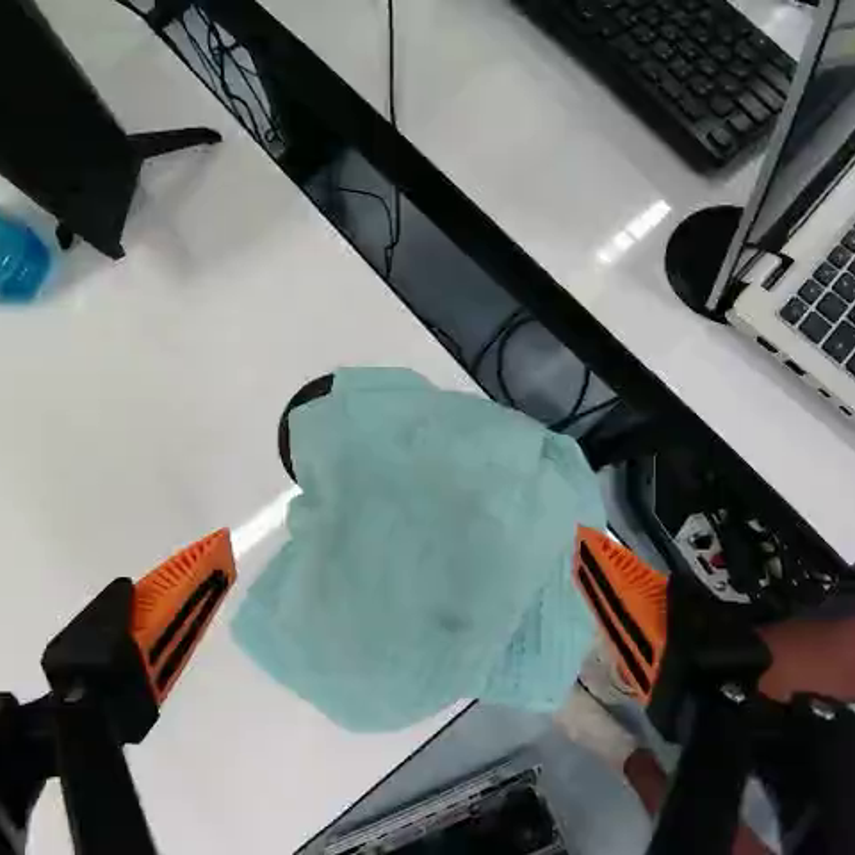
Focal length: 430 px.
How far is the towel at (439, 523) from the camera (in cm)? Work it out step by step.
Physical size ≈ 20.8 cm
Edges: (387, 730), (472, 394)
Apparent size = √((472 - 387)² + (730 - 394)²) = 347 px
Depth = focal length · physical size / apparent size = 430 · 20.8 / 347 = 25.8 cm
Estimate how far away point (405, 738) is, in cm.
26.6
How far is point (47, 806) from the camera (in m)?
0.27
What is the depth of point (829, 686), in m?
0.58
